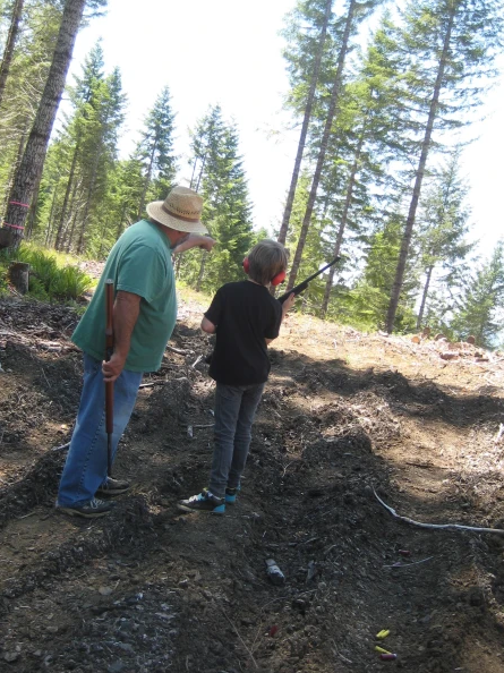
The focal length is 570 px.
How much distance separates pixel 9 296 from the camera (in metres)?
8.14

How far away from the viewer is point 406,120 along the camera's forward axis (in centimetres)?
1990

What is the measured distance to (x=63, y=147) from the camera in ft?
125

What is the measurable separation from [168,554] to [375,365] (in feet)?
27.4

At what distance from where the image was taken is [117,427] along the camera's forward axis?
3.99m

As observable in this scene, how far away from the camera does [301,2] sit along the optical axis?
19.3 meters

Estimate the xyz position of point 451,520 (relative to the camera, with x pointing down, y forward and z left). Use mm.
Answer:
(1479, 4737, -1605)

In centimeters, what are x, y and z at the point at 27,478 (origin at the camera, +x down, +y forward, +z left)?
(101, 411, 160)

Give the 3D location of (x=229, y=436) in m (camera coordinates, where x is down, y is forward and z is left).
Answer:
(0.74, 4.30, 0.17)

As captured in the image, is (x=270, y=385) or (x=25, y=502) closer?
(x=25, y=502)

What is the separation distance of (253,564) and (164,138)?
37.2 meters

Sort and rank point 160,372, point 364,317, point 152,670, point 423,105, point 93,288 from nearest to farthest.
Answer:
point 152,670, point 160,372, point 93,288, point 423,105, point 364,317

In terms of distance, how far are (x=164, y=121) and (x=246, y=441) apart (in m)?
36.7

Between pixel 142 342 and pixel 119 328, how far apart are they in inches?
11.7

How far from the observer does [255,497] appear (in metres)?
4.77

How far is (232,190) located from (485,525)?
1374 inches

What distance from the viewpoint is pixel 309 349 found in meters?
12.1

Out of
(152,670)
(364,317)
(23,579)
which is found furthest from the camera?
(364,317)

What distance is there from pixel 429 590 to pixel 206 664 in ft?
5.42

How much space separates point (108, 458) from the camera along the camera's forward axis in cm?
404

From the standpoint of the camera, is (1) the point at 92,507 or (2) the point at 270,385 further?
(2) the point at 270,385

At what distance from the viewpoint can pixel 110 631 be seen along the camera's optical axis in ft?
9.05

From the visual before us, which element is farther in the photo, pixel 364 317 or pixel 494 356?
pixel 364 317
